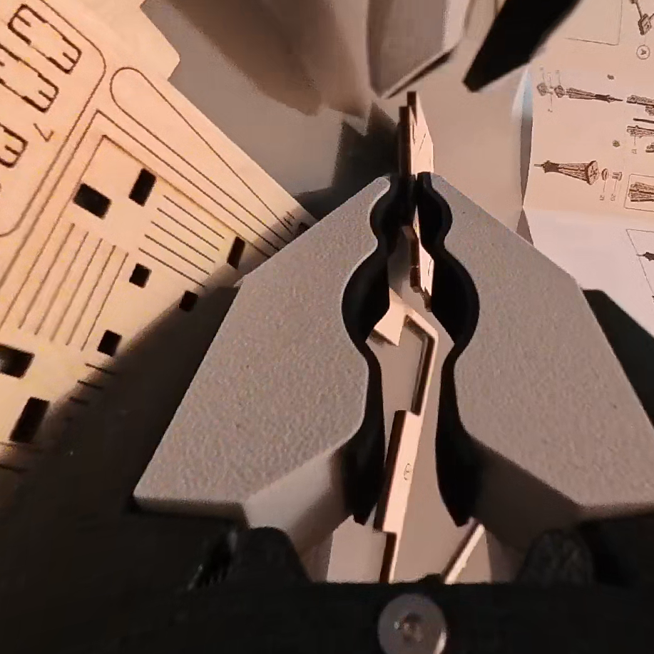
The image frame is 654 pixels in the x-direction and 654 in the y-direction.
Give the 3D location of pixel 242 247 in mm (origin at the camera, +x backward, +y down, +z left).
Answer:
(-114, -17, 15)

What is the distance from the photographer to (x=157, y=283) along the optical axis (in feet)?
0.325

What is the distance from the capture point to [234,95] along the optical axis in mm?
112

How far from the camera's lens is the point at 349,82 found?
14.5 cm

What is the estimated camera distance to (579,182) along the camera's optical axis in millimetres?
287

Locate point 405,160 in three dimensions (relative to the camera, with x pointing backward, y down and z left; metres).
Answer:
(-0.139, -0.044, -0.020)

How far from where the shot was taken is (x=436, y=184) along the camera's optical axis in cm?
11.9

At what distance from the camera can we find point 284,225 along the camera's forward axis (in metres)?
0.123

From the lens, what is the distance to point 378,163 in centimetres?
16.1

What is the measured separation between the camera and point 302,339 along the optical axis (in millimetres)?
87

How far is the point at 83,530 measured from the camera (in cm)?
7.0
